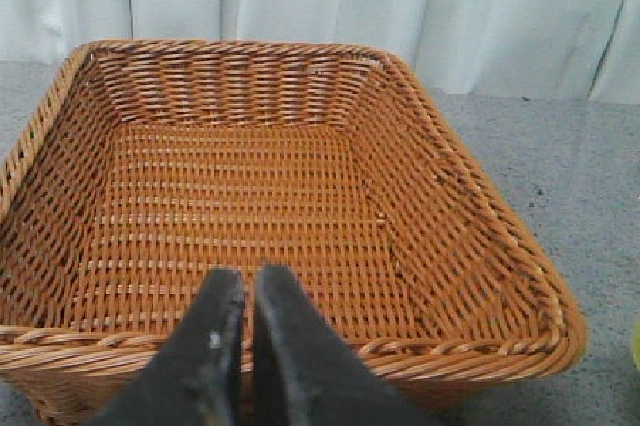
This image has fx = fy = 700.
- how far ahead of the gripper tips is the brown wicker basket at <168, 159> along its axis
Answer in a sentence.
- Along the tool axis, the brown wicker basket at <168, 159> sits beyond the tool tip by 13.5 in.
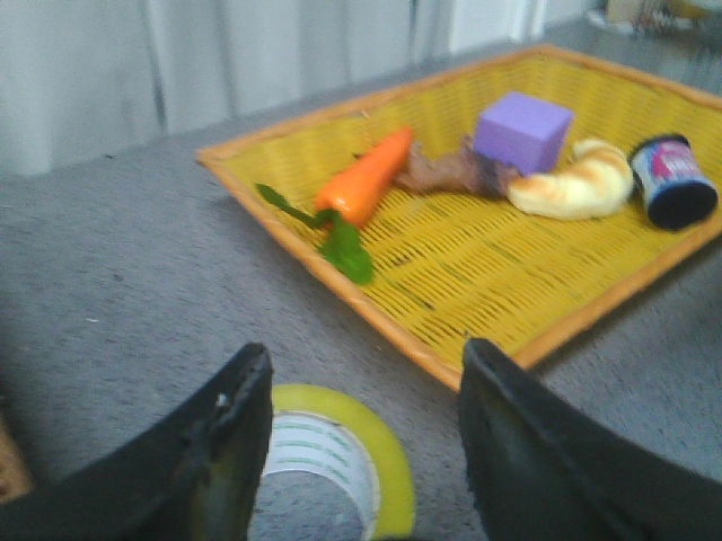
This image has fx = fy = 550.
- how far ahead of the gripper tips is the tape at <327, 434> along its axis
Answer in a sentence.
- Along the tool axis, the tape at <327, 434> sits beyond the tool tip by 4.7 in.
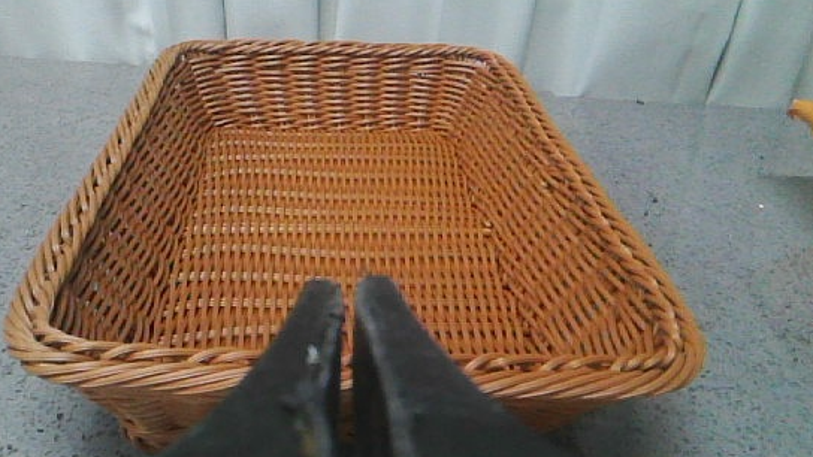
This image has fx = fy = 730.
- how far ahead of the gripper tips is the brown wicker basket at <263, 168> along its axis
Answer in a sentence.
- Along the tool axis, the brown wicker basket at <263, 168> sits beyond the tool tip by 13.4 in.
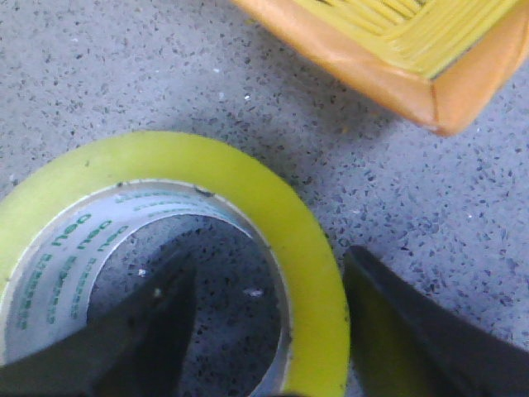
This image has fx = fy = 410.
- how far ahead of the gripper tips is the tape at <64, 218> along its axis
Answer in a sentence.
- Along the tool axis, the tape at <64, 218> sits beyond the tool tip by 0.3 in.
